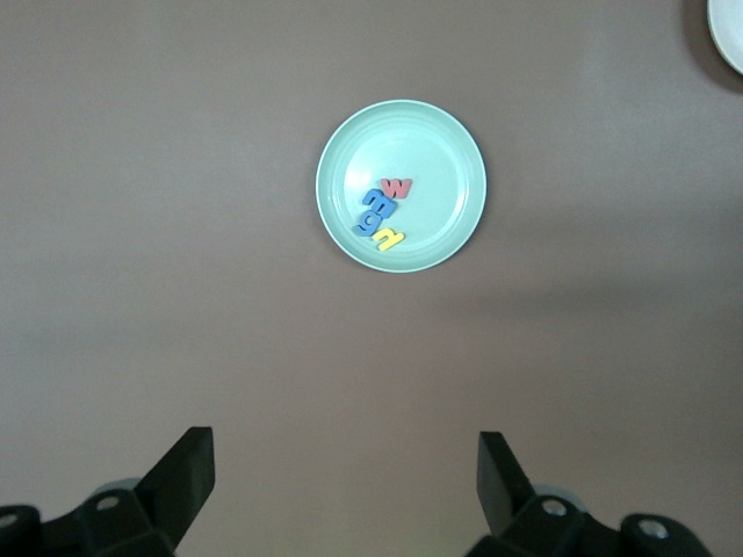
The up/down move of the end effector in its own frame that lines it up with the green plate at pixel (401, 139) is 20.0 centimeters up.
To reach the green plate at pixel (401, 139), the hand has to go right.
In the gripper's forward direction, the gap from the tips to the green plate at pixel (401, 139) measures 39.0 centimeters.
